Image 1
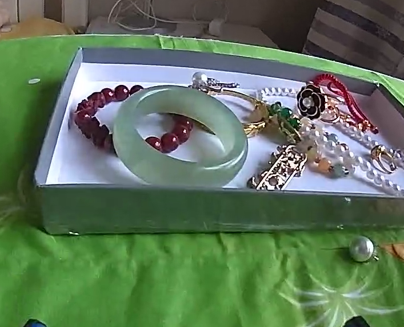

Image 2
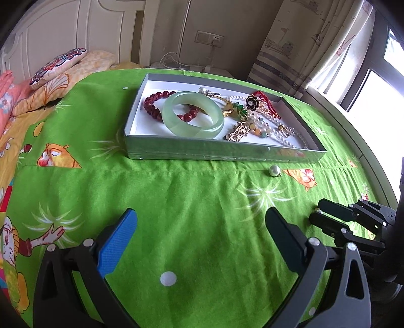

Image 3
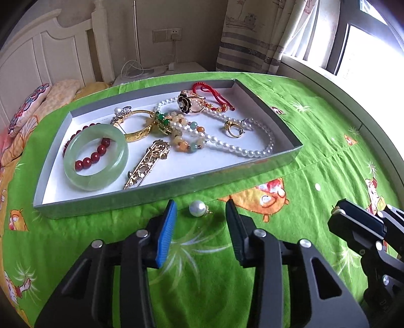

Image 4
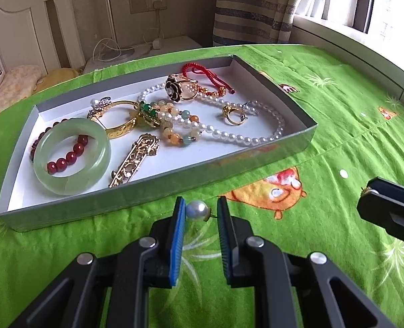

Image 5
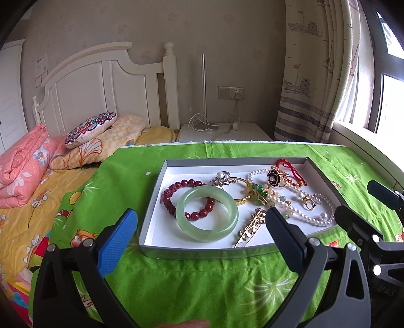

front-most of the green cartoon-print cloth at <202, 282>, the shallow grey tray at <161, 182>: the green cartoon-print cloth
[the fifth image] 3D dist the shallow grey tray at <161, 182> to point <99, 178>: 16.0 centimeters
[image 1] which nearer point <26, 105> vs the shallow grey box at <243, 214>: the shallow grey box at <243, 214>
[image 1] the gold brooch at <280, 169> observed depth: 21.3 centimeters
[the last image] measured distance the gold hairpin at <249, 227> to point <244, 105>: 95.8 centimeters
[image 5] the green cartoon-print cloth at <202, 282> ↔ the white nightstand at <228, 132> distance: 81.0 centimeters
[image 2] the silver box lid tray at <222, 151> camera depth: 15.7 centimeters
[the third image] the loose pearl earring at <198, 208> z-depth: 11.9 centimeters
